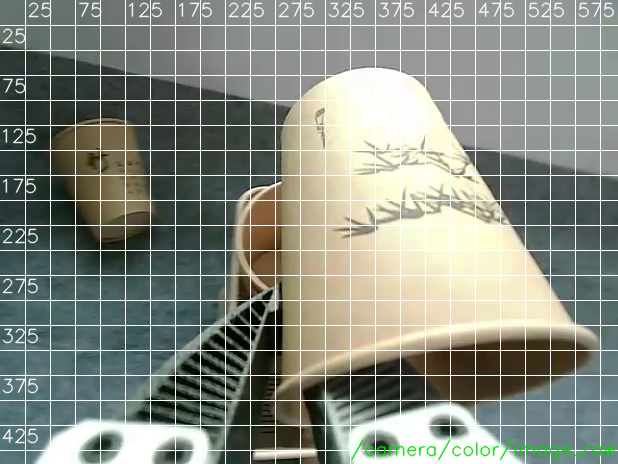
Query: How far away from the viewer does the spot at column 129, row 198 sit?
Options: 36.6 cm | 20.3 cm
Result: 36.6 cm
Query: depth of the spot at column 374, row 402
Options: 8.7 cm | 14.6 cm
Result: 8.7 cm
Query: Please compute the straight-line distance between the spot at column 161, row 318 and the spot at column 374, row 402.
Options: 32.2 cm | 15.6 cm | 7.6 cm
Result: 32.2 cm
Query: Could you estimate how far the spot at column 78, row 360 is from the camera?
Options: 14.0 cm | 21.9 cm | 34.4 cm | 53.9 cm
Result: 34.4 cm
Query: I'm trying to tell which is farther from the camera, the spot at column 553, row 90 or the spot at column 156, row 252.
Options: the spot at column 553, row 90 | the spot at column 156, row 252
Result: the spot at column 553, row 90
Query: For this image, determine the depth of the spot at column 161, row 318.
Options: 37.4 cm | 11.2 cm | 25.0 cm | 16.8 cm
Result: 37.4 cm
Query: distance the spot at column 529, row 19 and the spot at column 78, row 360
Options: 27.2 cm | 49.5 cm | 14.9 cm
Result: 49.5 cm
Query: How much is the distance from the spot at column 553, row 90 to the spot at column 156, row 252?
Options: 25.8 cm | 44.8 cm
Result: 44.8 cm
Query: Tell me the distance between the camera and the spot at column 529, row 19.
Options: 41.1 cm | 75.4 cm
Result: 41.1 cm
